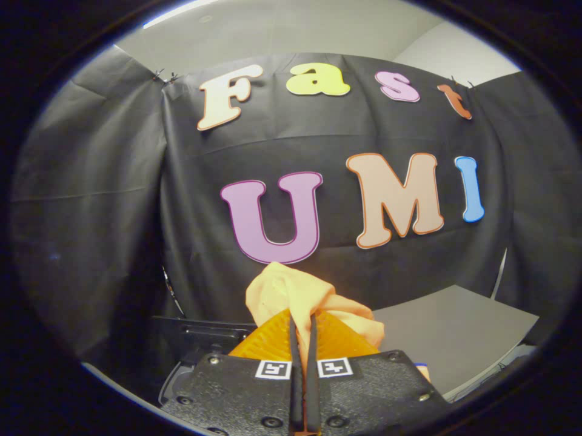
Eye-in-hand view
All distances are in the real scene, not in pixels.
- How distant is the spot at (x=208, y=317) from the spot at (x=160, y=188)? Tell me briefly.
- About 21.6 inches apart.
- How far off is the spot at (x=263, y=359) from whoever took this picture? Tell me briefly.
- 2.6 inches from the camera.
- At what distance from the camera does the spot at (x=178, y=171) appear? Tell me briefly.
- About 22.2 inches from the camera.
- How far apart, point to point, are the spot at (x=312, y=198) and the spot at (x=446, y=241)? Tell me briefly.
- 19.5 inches or so.
